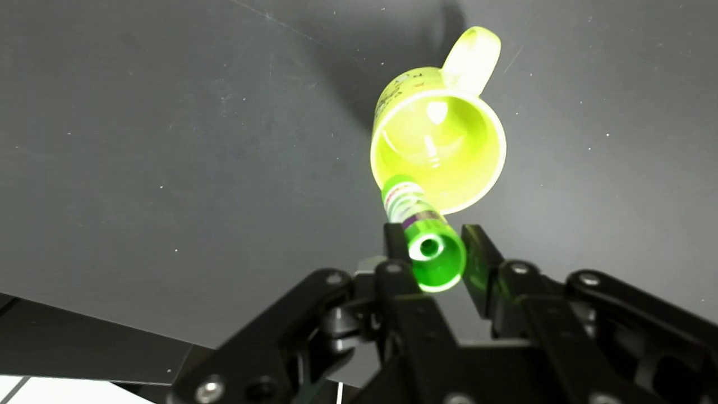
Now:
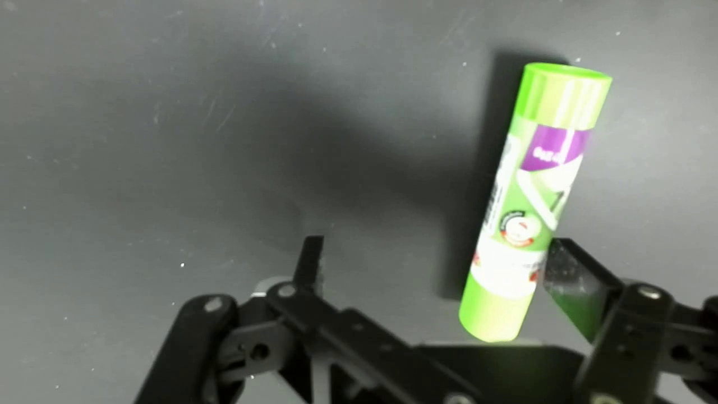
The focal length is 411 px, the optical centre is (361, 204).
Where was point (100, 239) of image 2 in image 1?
[125, 166]
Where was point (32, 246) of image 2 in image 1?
[95, 159]
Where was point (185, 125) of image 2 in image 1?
[177, 134]
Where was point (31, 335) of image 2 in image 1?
[75, 198]
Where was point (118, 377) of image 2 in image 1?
[107, 232]
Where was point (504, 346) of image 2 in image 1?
on the gripper
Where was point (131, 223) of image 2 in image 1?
[141, 164]
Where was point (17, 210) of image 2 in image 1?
[95, 143]
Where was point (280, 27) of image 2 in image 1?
[224, 112]
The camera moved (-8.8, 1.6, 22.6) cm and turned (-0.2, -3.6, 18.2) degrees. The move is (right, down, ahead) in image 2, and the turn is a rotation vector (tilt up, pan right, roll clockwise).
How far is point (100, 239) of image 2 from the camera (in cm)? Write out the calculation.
In image 1: (125, 166)
Lens distortion: small
With the camera's turn undone = (125, 166) rotated by (0.2, 3.6, -18.2) degrees = (158, 235)
Parallax in x = 158 - 100 = 58 px
Pixels from centre = 158 - 361 = -203 px
Depth = (focal length × move right - pixels from centre × move ahead) / parallax = (411 × (-8.8) - (-203) × 22.6) / 58 = (-3616.8 - (-4587.8)) / 58 = 971 / 58 = 16.7 cm
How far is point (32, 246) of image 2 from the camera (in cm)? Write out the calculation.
In image 1: (95, 159)
Lens distortion: small
With the camera's turn undone = (95, 159) rotated by (0.2, 3.6, -18.2) degrees = (129, 237)
Parallax in x = 129 - 32 = 97 px
Pixels from centre = 129 - 361 = -232 px
Depth = (focal length × move right - pixels from centre × move ahead) / parallax = (411 × (-8.8) - (-232) × 22.6) / 97 = (-3616.8 - (-5243.2)) / 97 = 1626.4 / 97 = 16.8 cm
